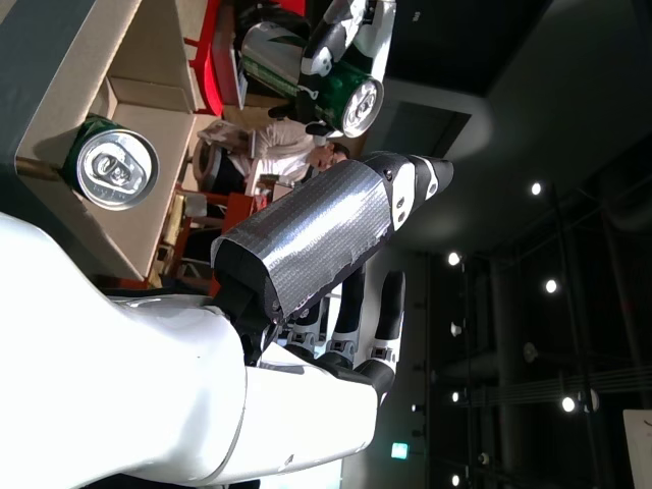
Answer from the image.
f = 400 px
Query: What's the depth to the point at [611, 211]?
(A) 9.2 ft
(B) 13.2 ft
Result: B
Query: What's the depth to the point at [608, 312]?
(A) 27.9 ft
(B) 13.1 ft
(C) 6.2 ft
Result: B
Query: What's the depth to the point at [454, 30]?
(A) 7.3 ft
(B) 10.3 ft
Result: B
Query: What's the depth to the point at [561, 63]?
(A) 20.6 ft
(B) 10.3 ft
Result: B
Query: What's the depth to the point at [603, 98]?
(A) 37.9 ft
(B) 70.2 ft
(C) 11.0 ft
(D) 20.4 ft
Result: C
